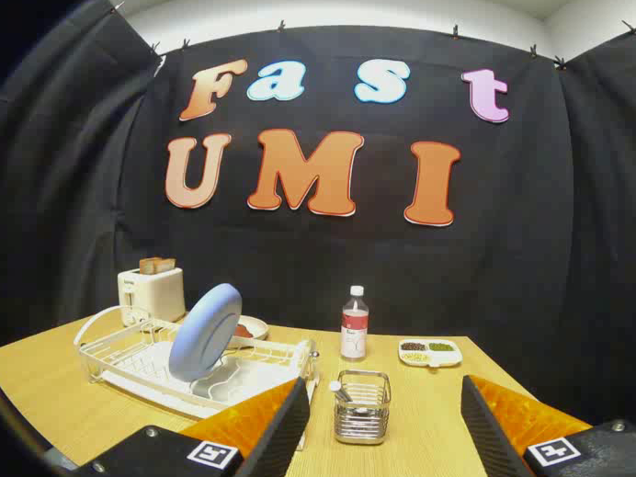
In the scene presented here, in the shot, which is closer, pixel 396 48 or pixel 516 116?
pixel 516 116

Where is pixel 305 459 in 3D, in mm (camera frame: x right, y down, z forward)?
(-36, 308, 276)

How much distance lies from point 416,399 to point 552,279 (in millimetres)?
664

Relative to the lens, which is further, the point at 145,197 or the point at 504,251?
the point at 145,197

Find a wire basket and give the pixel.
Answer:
(362,407)

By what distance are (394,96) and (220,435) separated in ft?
3.454

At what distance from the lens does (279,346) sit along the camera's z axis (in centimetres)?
53.0

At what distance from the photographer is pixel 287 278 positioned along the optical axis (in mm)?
938

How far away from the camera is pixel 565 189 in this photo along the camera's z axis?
2.355 feet

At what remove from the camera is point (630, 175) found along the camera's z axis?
0.499 meters

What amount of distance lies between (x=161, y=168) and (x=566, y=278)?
1.519 m

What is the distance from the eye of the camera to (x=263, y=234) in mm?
956

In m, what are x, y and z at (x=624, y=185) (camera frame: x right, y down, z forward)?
(0.874, -0.213, 0.523)

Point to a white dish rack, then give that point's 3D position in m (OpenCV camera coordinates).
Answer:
(243, 379), at (-0.149, 0.283, 0.481)

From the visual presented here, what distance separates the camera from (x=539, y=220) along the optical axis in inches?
29.61

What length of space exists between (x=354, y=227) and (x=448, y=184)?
0.330m

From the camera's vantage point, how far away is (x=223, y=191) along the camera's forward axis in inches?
38.90

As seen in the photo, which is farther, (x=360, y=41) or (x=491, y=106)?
(x=360, y=41)

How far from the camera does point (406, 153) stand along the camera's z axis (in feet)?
2.861
